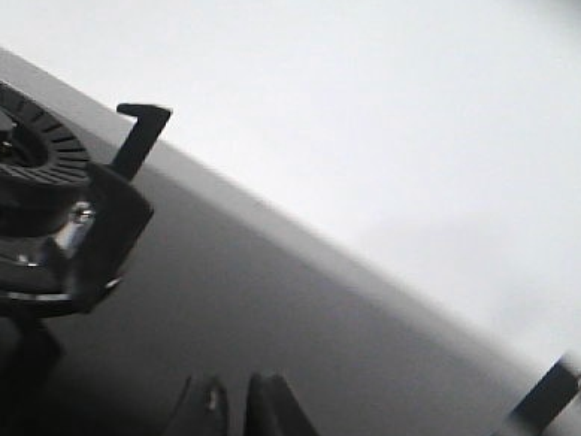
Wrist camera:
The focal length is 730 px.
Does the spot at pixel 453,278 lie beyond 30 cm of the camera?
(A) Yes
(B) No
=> (A) Yes
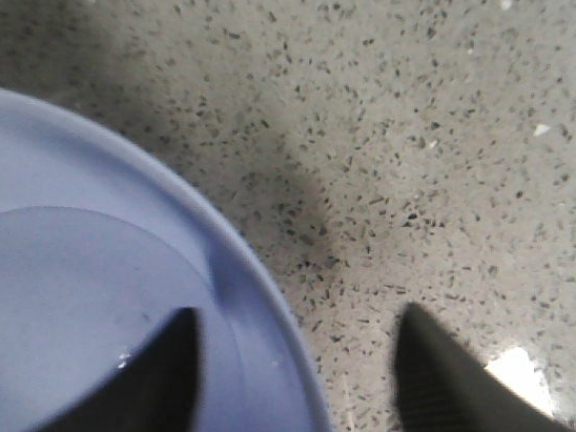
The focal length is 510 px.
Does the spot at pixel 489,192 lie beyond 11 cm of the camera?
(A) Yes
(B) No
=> (A) Yes
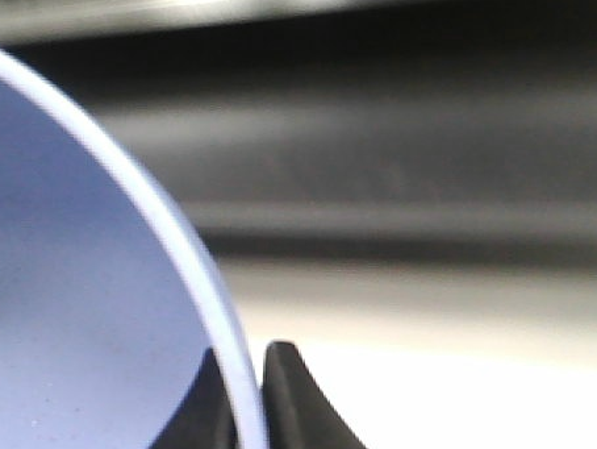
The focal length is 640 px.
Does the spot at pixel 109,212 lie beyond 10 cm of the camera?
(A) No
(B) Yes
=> (B) Yes
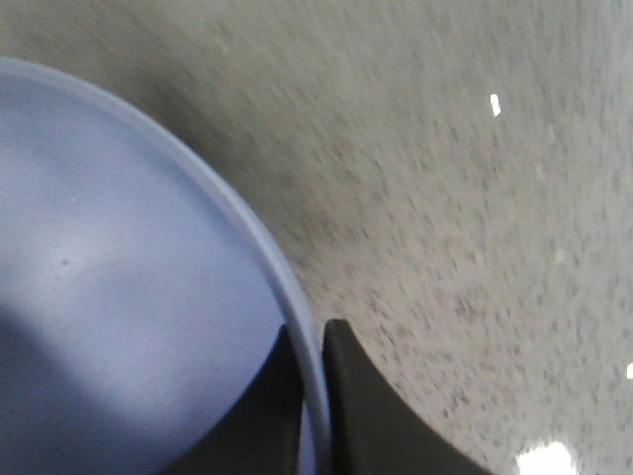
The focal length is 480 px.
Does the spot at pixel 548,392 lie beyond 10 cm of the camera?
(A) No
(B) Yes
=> (B) Yes
